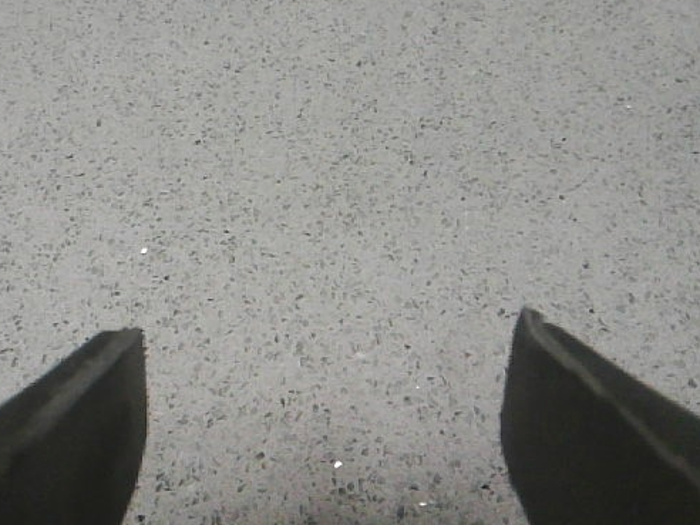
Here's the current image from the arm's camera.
Looking at the point at (140, 179) and the point at (135, 414), the one further back is the point at (140, 179).
The distance from the camera to the point at (241, 118) comes out to 31.8 centimeters.
By my estimate, the point at (687, 447) is 7.8 centimeters from the camera.
The z-distance from the camera to the point at (292, 443) is 24.6 centimeters.
